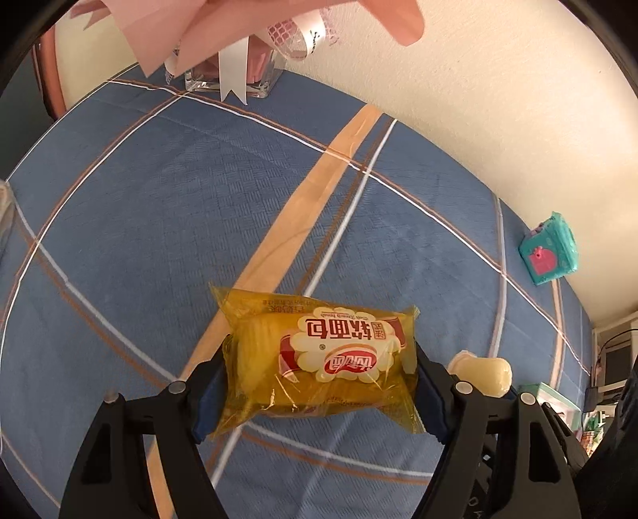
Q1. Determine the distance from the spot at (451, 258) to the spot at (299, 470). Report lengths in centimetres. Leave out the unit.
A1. 21.7

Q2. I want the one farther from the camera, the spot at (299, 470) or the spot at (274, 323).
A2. spot at (299, 470)

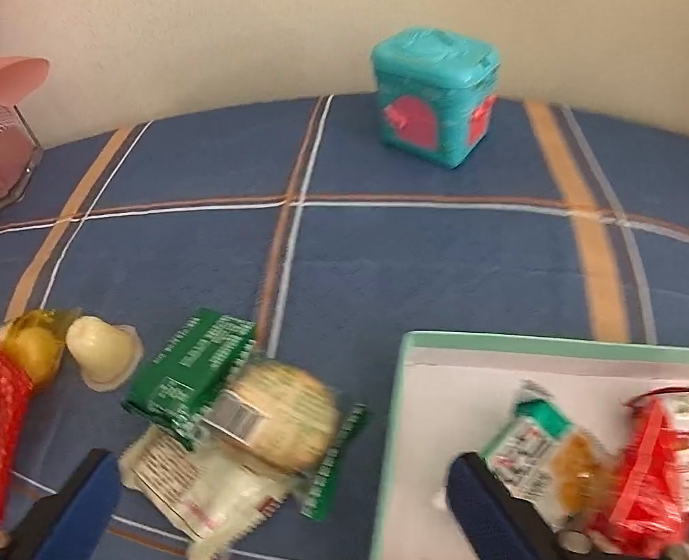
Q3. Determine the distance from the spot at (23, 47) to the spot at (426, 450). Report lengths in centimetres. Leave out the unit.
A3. 58.7

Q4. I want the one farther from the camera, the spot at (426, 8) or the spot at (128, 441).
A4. spot at (426, 8)

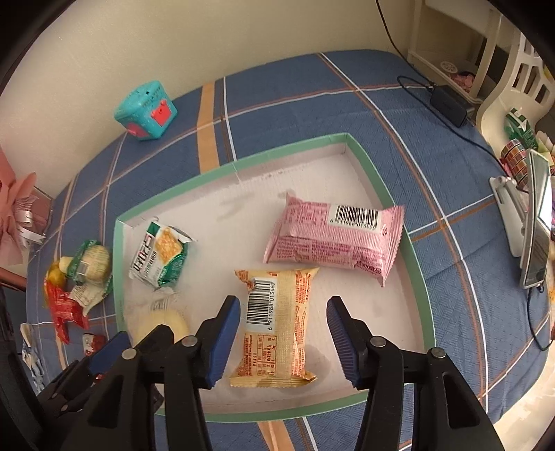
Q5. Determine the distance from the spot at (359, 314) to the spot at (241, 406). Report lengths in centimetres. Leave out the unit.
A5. 13.8

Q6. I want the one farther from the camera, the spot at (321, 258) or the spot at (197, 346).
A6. spot at (321, 258)

